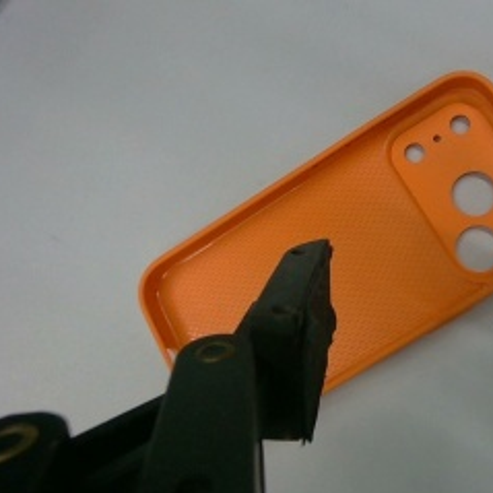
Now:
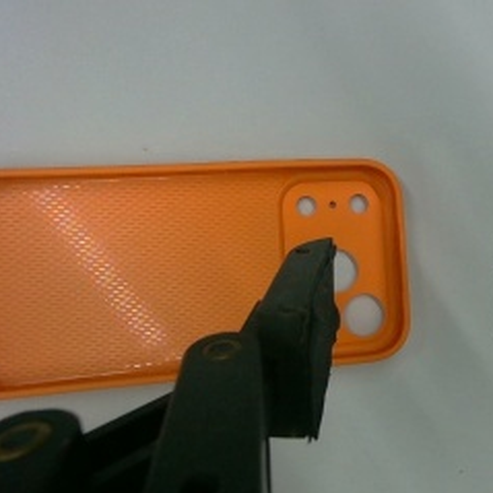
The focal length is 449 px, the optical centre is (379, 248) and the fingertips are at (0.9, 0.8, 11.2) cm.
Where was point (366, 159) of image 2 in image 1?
[444, 76]
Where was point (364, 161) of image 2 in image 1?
[443, 79]
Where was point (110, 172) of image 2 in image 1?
[249, 205]
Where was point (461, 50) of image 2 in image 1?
out of view
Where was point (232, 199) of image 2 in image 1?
[349, 180]
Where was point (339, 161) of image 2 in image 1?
[421, 92]
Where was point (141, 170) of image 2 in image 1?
[270, 190]
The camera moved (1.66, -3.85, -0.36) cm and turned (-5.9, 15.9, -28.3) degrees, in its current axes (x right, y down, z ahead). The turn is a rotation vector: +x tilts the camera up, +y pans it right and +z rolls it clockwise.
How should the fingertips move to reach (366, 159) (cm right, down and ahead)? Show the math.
Same point in image 1: (444, 76)
Lens distortion: small
Corrected for the turn = (444, 76) rotated by (5.9, -15.9, 28.3) degrees = (410, 51)
Parallax in y = 51 - 159 = -108 px
Pixels from centre = 51 - 248 = -197 px
Depth = (focal length × move down - pixels from centre × move ahead) / parallax = (449 × (-3.85) - (-197) × (-0.36)) / (-108) = (-1728.65 - 70.92) / (-108) = -1799.57 / (-108) = 16.7 cm
Right of the camera = (x - centre x) × depth / focal length = (366 - 379) × 16.7 / 449 = -0.5 cm
Down from the camera = (y - centre y) × depth / focal length = (159 - 248) × 16.7 / 449 = -3.3 cm
From the fingertips = (right, down, depth) - fingertips = (-0.5, -3.3, 16.7) - (0.9, 0.8, 11.2) = (-1.4, -4.1, 5.5) cm
Between the fingers? no
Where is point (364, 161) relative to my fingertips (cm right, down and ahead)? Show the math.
Same point in image 1: (443, 79)
Lens distortion: small
Corrected for the turn = (443, 79) rotated by (5.9, -15.9, 28.3) degrees = (408, 53)
Parallax in y = 53 - 161 = -108 px
Pixels from centre = 53 - 248 = -195 px
Depth = (focal length × move down - pixels from centre × move ahead) / parallax = (449 × (-3.85) - (-195) × (-0.36)) / (-108) = (-1728.65 - 70.2) / (-108) = -1798.85 / (-108) = 16.7 cm
Right of the camera = (x - centre x) × depth / focal length = (364 - 379) × 16.7 / 449 = -0.6 cm
Down from the camera = (y - centre y) × depth / focal length = (161 - 248) × 16.7 / 449 = -3.2 cm
From the fingertips = (right, down, depth) - fingertips = (-0.6, -3.2, 16.7) - (0.9, 0.8, 11.2) = (-1.5, -4.0, 5.5) cm
Between the fingers? no
